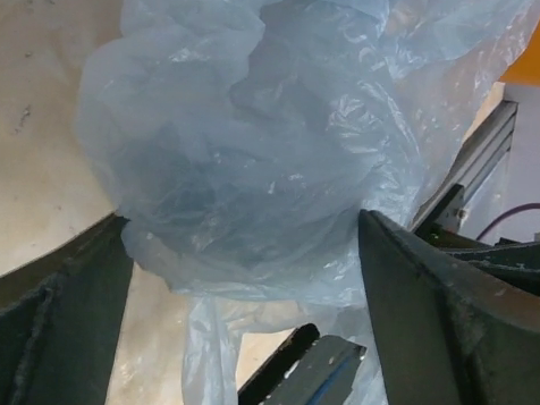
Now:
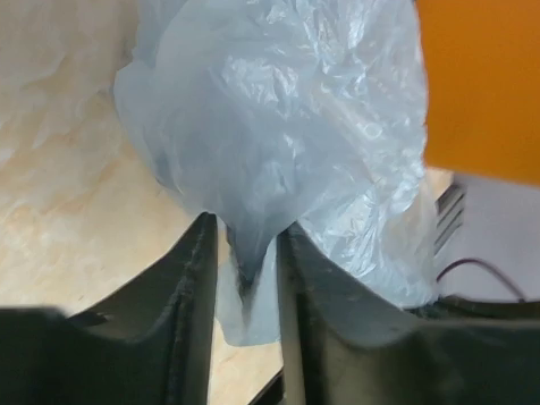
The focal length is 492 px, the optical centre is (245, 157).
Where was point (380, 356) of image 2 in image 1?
on the gripper
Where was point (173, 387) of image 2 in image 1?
on the gripper
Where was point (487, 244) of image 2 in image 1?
[539, 173]
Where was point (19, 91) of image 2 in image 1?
out of view
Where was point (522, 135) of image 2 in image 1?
out of view
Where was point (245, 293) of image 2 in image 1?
moved
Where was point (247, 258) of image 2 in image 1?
moved
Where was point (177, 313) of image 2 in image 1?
on the gripper
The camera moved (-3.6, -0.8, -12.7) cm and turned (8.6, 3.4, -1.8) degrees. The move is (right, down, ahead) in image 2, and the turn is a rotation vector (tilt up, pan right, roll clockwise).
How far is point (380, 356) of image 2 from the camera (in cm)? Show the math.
Same point in image 1: it moves with the camera, so can't triangulate
Depth ≈ 4.5 cm
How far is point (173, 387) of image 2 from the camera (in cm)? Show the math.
Same point in image 1: it moves with the camera, so can't triangulate
Depth ≈ 7.9 cm
